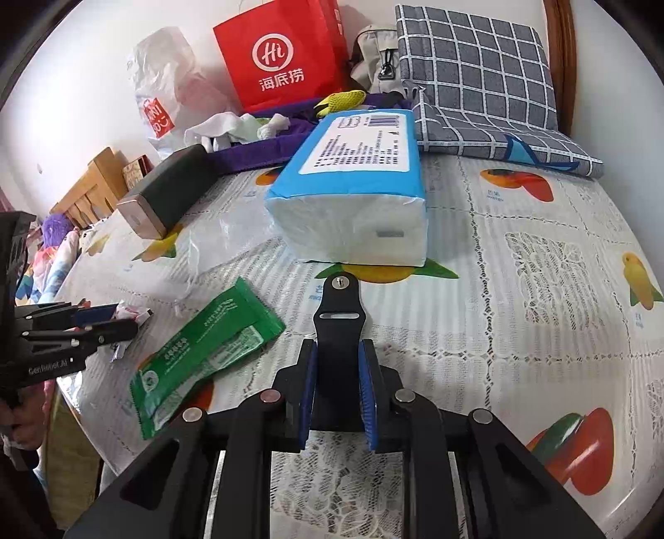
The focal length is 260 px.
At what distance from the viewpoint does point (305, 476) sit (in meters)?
0.09

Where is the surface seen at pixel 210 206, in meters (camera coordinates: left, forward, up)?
(0.149, 0.262, 0.088)

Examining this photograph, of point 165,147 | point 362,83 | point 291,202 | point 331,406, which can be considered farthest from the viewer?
point 165,147

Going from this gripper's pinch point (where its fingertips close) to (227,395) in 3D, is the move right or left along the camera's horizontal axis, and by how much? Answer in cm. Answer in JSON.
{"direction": "left", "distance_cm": 6.3}

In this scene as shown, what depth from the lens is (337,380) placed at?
11.2cm

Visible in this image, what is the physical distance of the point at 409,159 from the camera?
13.2 centimetres

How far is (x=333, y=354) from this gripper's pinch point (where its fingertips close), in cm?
1.0

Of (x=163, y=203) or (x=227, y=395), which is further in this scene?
(x=163, y=203)

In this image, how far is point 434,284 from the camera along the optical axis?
0.14 m

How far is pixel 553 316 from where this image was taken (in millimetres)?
112

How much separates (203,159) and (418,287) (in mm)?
302

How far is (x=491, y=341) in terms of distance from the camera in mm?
115

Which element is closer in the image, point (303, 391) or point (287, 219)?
point (303, 391)

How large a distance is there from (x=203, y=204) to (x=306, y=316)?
22.5cm

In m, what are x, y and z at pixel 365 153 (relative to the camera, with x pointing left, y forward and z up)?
(-0.017, 0.142, 0.079)

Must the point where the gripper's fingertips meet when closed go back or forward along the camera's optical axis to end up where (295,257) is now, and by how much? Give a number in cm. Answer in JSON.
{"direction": "forward", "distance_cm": 4.8}

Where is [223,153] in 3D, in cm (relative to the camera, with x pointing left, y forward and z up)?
(15.0, 28.1, 16.9)

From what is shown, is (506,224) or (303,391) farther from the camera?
(506,224)

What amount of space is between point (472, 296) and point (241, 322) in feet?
0.45

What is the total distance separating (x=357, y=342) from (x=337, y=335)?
1.1cm

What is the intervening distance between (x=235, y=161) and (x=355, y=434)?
1.065 feet

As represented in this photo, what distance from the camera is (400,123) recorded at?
0.17 meters

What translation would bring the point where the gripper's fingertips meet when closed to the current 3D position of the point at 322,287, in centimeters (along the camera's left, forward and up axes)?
(1.0, 2.7, 3.3)

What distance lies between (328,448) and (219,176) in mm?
344

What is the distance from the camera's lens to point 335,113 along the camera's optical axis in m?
0.21

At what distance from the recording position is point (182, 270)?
19.9 centimetres

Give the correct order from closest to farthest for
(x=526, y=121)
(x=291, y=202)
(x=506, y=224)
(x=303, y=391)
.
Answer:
(x=303, y=391) → (x=291, y=202) → (x=506, y=224) → (x=526, y=121)
